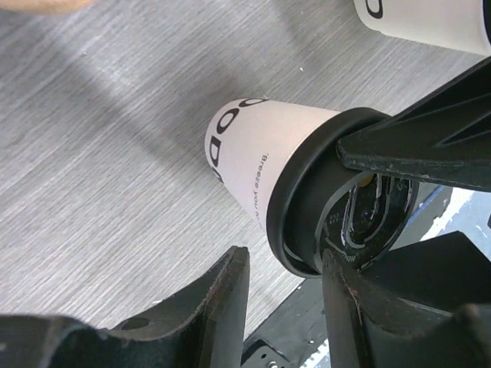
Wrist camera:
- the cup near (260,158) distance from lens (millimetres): 164
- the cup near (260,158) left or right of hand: left
